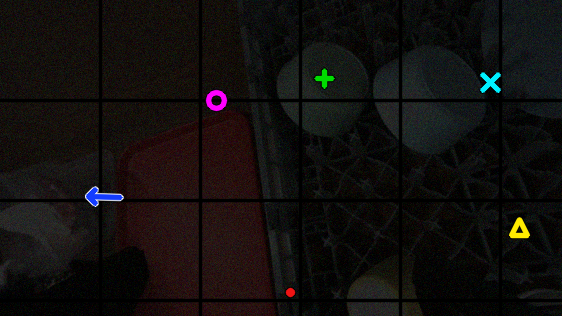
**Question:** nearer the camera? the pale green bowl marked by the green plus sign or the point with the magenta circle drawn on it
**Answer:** the pale green bowl marked by the green plus sign

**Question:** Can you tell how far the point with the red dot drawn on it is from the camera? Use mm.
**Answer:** 308 mm

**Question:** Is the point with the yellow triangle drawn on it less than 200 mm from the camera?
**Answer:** no

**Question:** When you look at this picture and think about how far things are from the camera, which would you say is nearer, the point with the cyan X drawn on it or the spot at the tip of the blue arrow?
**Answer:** the point with the cyan X drawn on it

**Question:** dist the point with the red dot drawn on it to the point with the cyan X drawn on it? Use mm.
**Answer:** 331 mm

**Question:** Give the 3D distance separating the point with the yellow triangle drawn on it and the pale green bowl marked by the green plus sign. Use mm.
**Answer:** 263 mm

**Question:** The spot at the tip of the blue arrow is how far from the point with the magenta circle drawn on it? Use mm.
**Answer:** 340 mm

